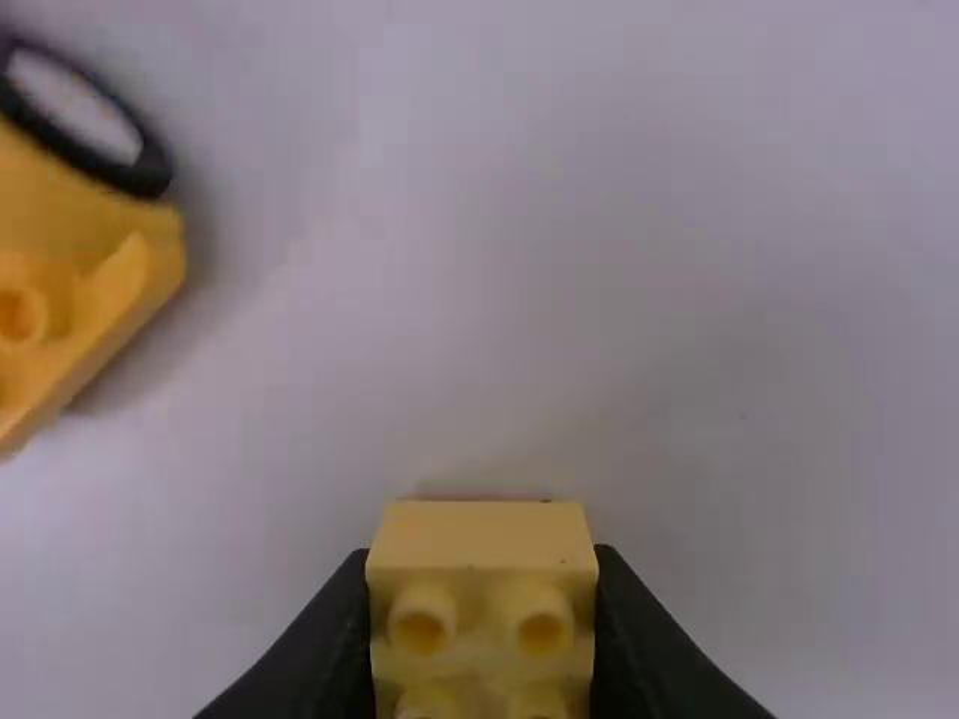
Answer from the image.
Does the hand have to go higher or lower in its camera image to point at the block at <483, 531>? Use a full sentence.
As shown by the wrist cam, the gripper reaches the block at <483, 531> in aim by moving up.
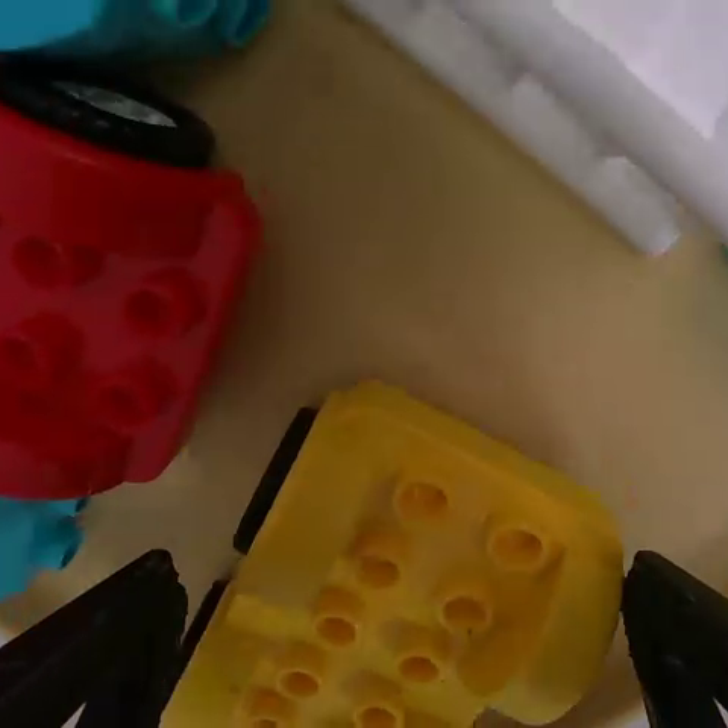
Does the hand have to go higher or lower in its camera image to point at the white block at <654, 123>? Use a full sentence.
As shown by the wrist cam, the gripper reaches the white block at <654, 123> in aim by moving up.
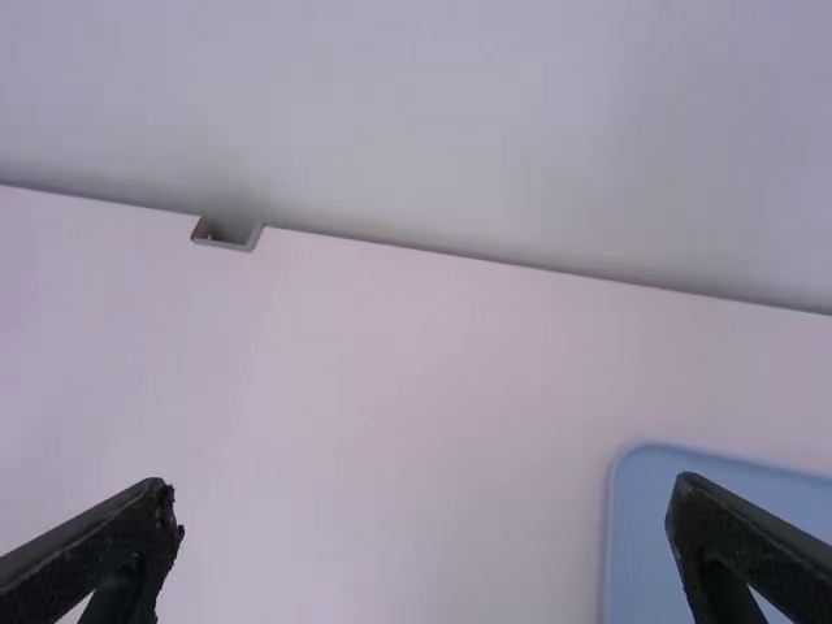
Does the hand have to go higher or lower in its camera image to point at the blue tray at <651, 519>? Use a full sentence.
As shown by the wrist cam, the gripper reaches the blue tray at <651, 519> in aim by moving down.
